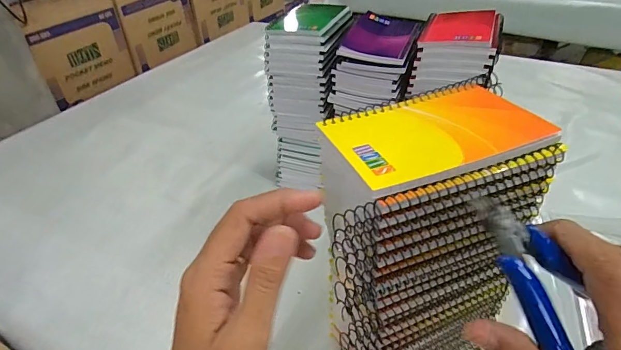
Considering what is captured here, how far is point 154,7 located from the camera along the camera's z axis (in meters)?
1.454

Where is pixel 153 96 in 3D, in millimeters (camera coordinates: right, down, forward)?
(-428, -215, 1069)

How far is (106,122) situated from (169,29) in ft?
2.385

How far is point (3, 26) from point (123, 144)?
562 millimetres

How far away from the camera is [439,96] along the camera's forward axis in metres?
0.287

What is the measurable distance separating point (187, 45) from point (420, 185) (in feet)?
5.148

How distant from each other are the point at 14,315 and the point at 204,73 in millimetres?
865

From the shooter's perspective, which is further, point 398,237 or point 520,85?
point 520,85

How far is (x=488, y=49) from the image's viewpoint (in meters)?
0.460

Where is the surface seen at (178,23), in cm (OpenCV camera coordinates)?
(-52.0, -59.8, 155.2)

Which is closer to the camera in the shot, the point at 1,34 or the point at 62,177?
the point at 62,177

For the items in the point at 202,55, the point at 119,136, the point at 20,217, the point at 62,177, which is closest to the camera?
the point at 20,217

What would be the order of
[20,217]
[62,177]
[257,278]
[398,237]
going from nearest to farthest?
[257,278], [398,237], [20,217], [62,177]

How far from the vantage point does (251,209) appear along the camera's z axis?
0.675ft

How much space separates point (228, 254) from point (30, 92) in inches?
47.53

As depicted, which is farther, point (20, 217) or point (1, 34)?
point (1, 34)

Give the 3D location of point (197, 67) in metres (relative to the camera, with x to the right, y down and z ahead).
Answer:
(-0.369, -0.352, 1.281)

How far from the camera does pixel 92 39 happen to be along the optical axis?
50.81 inches

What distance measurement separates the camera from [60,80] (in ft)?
4.015

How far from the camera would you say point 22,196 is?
73.6 centimetres

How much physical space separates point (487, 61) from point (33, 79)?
47.25 inches

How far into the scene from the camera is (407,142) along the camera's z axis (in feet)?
0.789

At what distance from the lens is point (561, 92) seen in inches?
39.33
